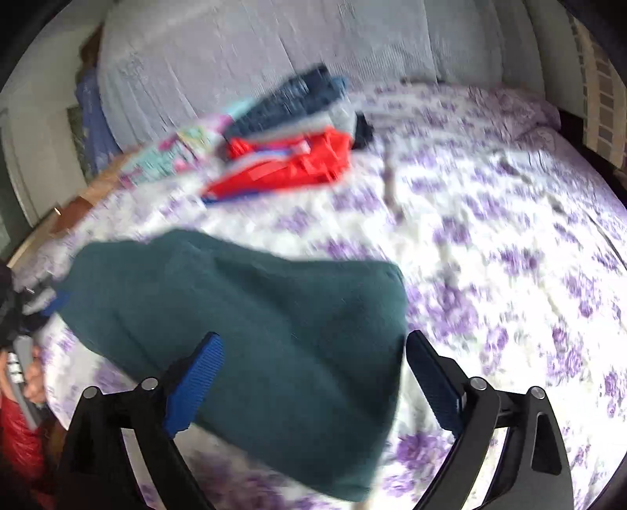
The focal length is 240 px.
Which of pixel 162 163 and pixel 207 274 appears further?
pixel 162 163

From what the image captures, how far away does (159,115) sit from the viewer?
0.763 metres

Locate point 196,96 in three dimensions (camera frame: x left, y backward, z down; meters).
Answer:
(0.487, -0.715, -0.699)

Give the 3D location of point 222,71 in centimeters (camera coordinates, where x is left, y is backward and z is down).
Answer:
(35.1, -63.5, -73.7)

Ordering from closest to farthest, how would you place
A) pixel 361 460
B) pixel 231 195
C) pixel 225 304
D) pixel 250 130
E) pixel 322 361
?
1. pixel 361 460
2. pixel 322 361
3. pixel 225 304
4. pixel 231 195
5. pixel 250 130

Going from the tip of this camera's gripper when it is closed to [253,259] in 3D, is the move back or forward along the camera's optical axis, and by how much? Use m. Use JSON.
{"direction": "forward", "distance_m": 0.051}

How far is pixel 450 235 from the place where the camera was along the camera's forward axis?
7.73 inches

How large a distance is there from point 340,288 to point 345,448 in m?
0.087

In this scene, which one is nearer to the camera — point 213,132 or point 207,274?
point 207,274

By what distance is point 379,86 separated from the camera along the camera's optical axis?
0.552 meters

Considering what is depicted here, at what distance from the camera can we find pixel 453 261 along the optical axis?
0.173 meters

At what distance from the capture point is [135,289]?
0.188m

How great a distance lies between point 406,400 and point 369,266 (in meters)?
0.083

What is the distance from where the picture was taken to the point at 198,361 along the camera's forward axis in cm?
8.4

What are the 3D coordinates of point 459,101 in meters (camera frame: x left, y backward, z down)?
(-0.415, -0.478, -0.480)

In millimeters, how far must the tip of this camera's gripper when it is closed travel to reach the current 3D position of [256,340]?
36

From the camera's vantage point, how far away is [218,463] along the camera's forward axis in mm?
86

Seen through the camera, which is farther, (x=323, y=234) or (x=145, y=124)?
(x=145, y=124)

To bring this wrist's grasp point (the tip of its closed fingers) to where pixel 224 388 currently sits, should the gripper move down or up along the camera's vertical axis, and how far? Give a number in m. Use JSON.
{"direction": "down", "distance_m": 0.029}

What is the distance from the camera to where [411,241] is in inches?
7.86

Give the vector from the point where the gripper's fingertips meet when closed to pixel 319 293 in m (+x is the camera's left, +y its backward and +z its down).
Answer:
(-0.001, -0.011, -0.021)

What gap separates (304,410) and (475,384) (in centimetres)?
7.7

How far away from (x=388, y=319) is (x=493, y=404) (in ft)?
0.239

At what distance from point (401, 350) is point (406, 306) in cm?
2.7

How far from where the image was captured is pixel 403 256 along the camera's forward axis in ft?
0.618

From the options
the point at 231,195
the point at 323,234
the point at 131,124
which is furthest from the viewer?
the point at 131,124

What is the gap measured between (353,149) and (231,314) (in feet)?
1.224
